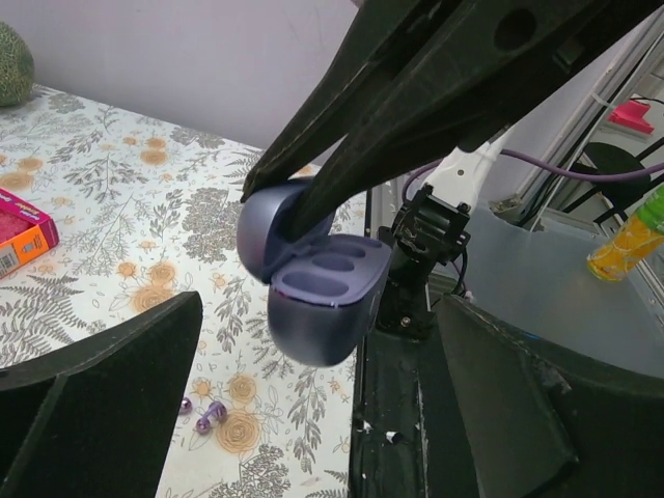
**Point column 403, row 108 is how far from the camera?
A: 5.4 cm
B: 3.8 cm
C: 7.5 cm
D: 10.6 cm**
D: 10.6 cm

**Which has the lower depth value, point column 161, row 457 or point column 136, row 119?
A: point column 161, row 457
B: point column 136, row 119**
A: point column 161, row 457

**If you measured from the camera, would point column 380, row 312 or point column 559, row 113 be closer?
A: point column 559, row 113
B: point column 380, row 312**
B: point column 380, row 312

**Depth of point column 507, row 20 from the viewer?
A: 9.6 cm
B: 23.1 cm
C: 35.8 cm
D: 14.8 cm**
A: 9.6 cm

